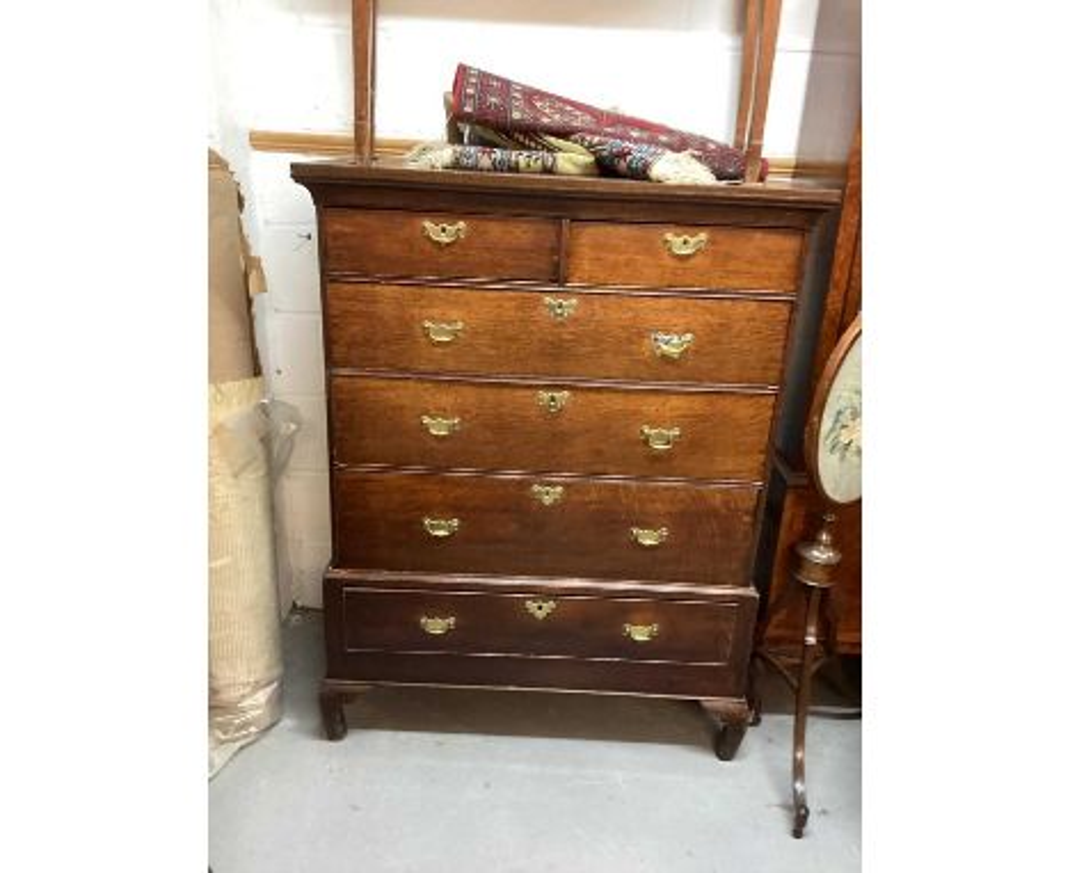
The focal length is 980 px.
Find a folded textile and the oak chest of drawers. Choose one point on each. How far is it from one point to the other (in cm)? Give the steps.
Folded textile: at (579, 119), depth ≈ 217.3 cm
Oak chest of drawers: at (549, 428), depth ≈ 215.0 cm
Gap in the image plane ≈ 69.0 cm
Depth gap = 217.3 − 215.0 = 2.3 cm
Total distance = √(gap in the image plane² + depth gap²) = √(69.0² + 2.3²) = 69.0 cm
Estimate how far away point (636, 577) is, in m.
2.265
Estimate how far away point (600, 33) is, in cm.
242.7
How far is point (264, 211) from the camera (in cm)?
258.5
